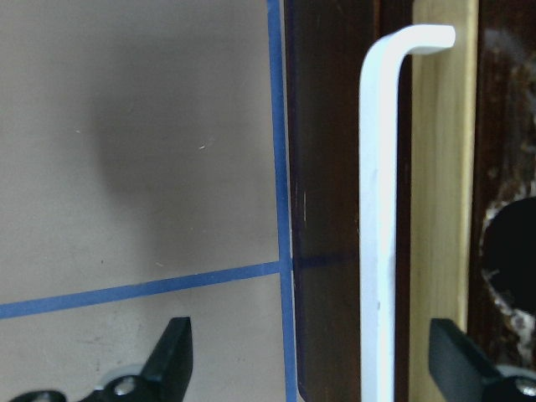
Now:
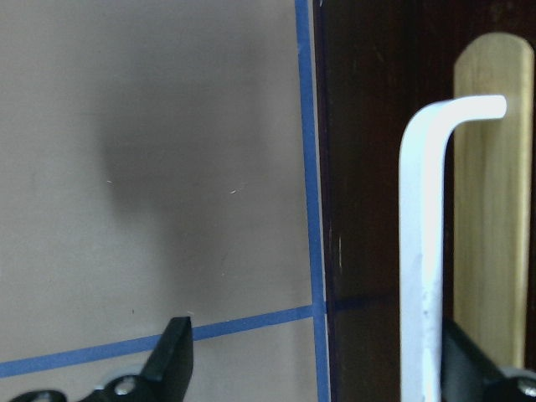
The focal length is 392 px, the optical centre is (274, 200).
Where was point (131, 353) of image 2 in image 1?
[100, 303]
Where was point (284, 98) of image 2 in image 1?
[253, 56]
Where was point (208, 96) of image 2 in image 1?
[178, 51]
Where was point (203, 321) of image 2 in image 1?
[171, 274]
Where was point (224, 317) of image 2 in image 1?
[193, 270]
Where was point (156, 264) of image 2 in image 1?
[125, 215]
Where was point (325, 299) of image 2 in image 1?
[291, 256]
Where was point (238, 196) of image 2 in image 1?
[207, 151]
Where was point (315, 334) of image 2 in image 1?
[281, 289]
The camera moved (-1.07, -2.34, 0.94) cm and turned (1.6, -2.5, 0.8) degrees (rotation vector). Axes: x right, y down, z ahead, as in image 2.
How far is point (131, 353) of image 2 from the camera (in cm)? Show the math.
Match in image 1: (100, 303)
Lens distortion: small
With the camera's turn undone = (100, 303) rotated by (-1.6, 2.5, -0.8) degrees = (120, 315)
Shift in y = 315 − 353 = -38 px
Pixels from centre = 315 − 200 = 115 px
Depth = (focal length × move down − pixels from centre × move ahead) / shift = (392 × (-2.34) − 115 × 0.94) / (-38) = (-917.28 − 108.1) / (-38) = -1025.38 / (-38) = 27.0 cm
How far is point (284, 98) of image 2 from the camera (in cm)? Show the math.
Match in image 1: (253, 56)
Lens distortion: small
With the camera's turn undone = (253, 56) rotated by (-1.6, 2.5, -0.8) degrees = (268, 69)
Shift in y = 69 − 98 = -29 px
Pixels from centre = 69 − 200 = -131 px
Depth = (focal length × move down − pixels from centre × move ahead) / shift = (392 × (-2.34) − (-131) × 0.94) / (-29) = (-917.28 − (-123.14)) / (-29) = -794.14 / (-29) = 27.4 cm
